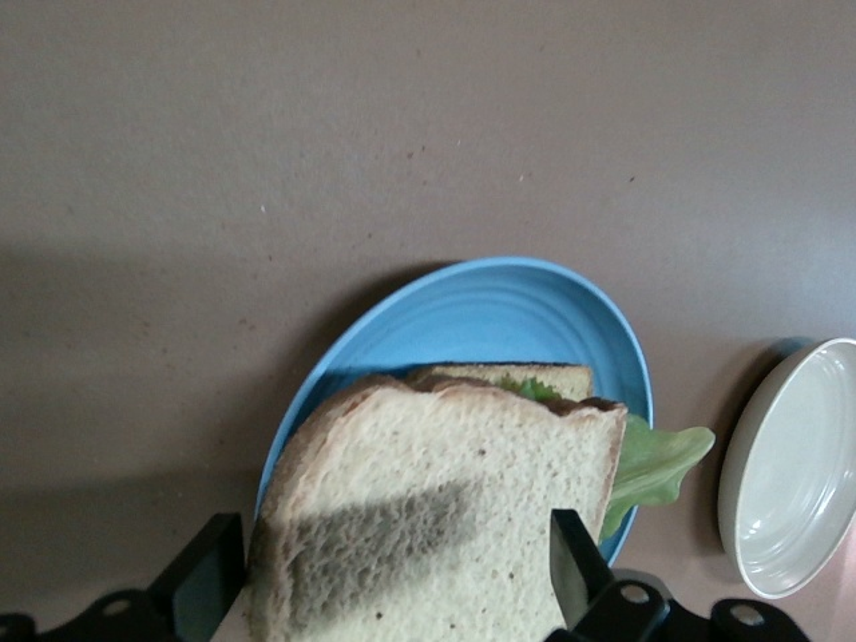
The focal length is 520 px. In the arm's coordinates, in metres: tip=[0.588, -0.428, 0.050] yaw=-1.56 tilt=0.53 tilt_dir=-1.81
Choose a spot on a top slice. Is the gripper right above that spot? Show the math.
Top slice: pixel (430, 522)
Spot straight below the gripper: (395, 518)
Error right in the picture: about 0.013 m
Error up in the picture: about -0.006 m
Picture right, in the arm's axes = (cos(yaw), sin(yaw)) = (cos(-1.56), sin(-1.56)) = (0.011, -1.000)
Picture up, in the arm's axes = (-sin(yaw), cos(yaw)) = (1.000, 0.011)
Move = error right * picture right + error up * picture up = 0.013 * (0.011, -1.000) + (-0.006) * (1.000, 0.011) = (-0.006, -0.013) m
New position = tip + move = (0.588, -0.428) + (-0.006, -0.013) = (0.582, -0.441) m
Length of the move = sqrt((-0.006)^2 + (-0.013)^2) = 0.014 m
Lined up (within 0.02 m)? 0.014 < 0.02, so yes
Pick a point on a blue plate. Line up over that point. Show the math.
Blue plate: pixel (508, 313)
Spot straight below the gripper: (395, 518)
Error right in the picture: about 0.081 m
Error up in the picture: about 0.051 m
Picture right, in the arm's axes = (cos(yaw), sin(yaw)) = (cos(-1.56), sin(-1.56)) = (0.011, -1.000)
Picture up, in the arm's axes = (-sin(yaw), cos(yaw)) = (1.000, 0.011)
Move = error right * picture right + error up * picture up = 0.081 * (0.011, -1.000) + 0.051 * (1.000, 0.011) = (0.052, -0.080) m
New position = tip + move = (0.588, -0.428) + (0.052, -0.080) = (0.640, -0.508) m
Length of the move = sqrt(0.052^2 + (-0.080)^2) = 0.095 m
Lined up before the move (within 0.02 m)? 0.095 >= 0.02, so no
